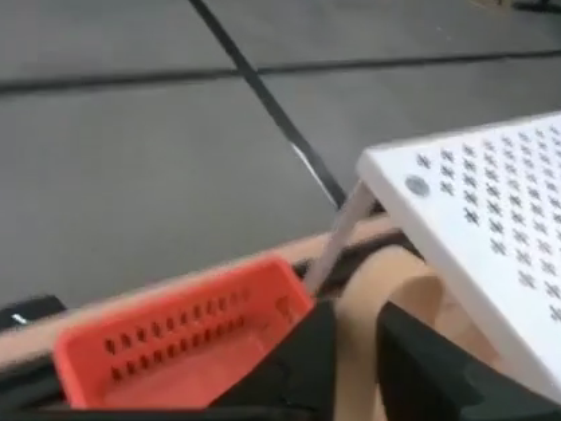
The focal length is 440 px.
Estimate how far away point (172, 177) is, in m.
1.475
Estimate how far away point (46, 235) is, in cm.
121.3
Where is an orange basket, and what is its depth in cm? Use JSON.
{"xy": [160, 357], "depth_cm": 22.5}
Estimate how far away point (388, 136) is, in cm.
202.7
